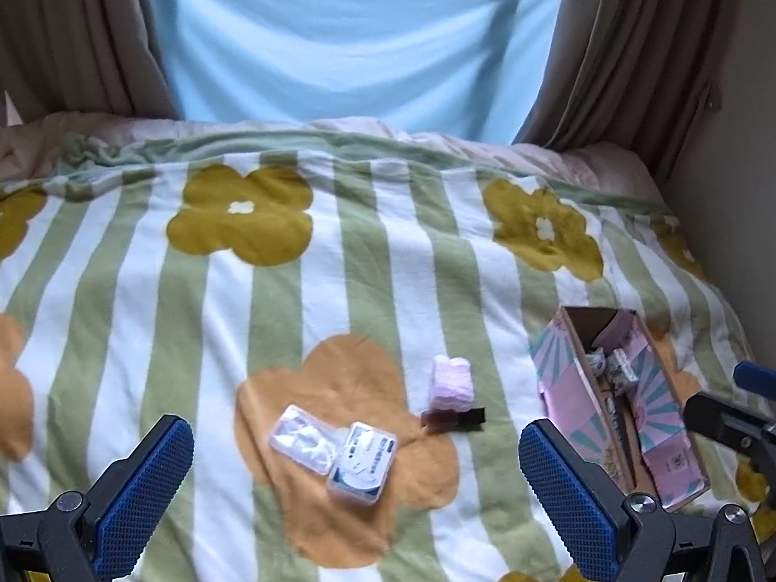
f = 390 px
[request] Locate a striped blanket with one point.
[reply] (295, 303)
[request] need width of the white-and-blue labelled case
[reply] About 6.3 cm.
